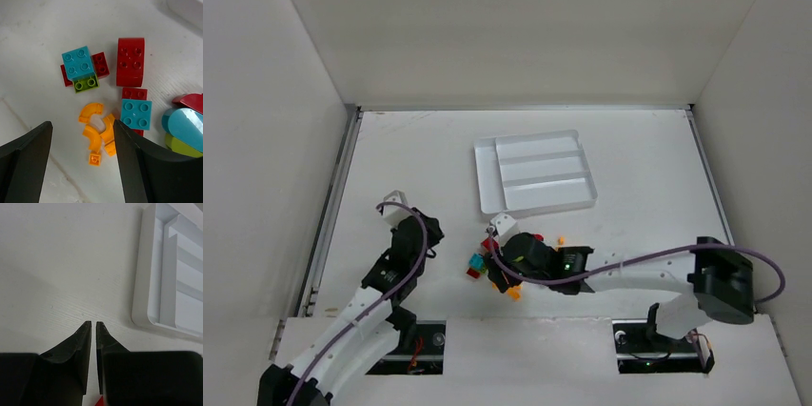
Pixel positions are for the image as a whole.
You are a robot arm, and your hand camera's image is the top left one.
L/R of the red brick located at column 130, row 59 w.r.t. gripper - Right.
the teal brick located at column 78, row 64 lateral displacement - Left by 6 mm.
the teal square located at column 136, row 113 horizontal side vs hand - Right.
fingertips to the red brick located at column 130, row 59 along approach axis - 85 mm.
